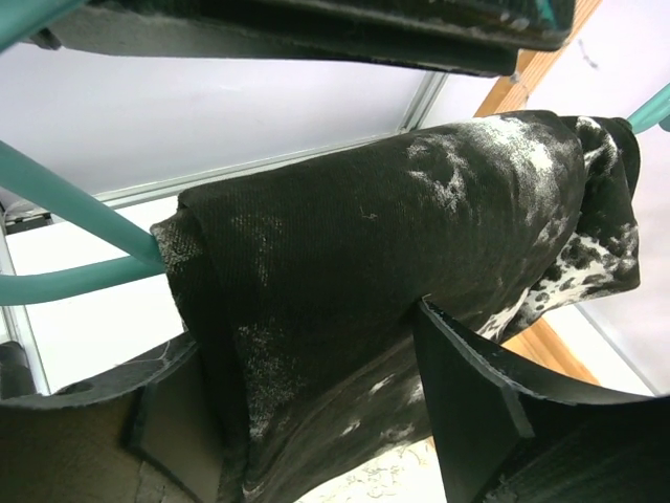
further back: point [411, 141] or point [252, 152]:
point [252, 152]
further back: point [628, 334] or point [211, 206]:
point [628, 334]
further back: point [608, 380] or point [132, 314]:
point [608, 380]
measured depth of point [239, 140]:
656 millimeters
